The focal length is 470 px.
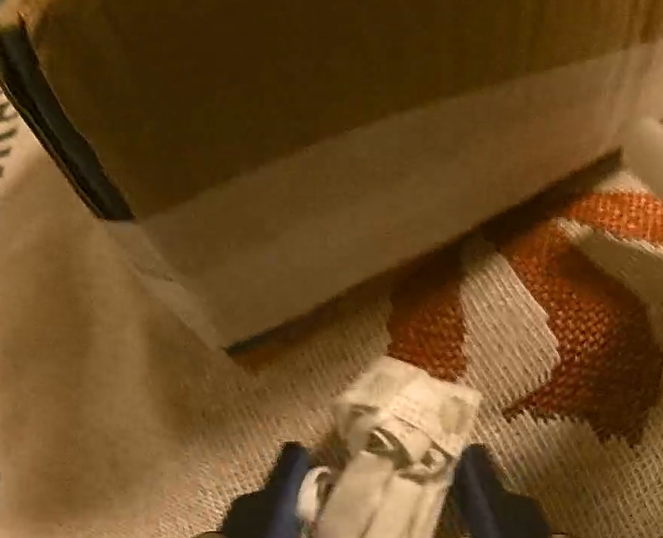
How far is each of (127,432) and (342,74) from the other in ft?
0.388

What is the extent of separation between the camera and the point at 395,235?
0.109 m

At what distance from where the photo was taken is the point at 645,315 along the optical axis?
0.108m

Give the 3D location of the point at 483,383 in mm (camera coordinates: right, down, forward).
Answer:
(40, 30, 117)

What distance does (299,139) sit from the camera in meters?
0.077

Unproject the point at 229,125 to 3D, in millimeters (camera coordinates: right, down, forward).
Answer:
(-16, -22, 69)

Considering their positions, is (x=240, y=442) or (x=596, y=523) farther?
(x=240, y=442)

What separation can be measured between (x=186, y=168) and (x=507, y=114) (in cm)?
6.8

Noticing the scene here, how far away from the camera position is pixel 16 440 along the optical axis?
135mm

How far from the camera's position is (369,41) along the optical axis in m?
0.068

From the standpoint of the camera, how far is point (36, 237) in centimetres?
18.6

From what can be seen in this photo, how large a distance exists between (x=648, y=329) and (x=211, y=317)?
0.114 metres

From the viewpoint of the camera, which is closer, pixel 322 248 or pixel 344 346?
pixel 322 248

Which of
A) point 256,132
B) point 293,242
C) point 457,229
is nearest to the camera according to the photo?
point 256,132

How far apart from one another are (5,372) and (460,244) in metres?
0.178

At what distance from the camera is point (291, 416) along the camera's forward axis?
124 millimetres

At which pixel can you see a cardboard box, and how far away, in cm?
[355,80], 7.3 cm

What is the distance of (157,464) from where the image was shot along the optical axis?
4.80 inches
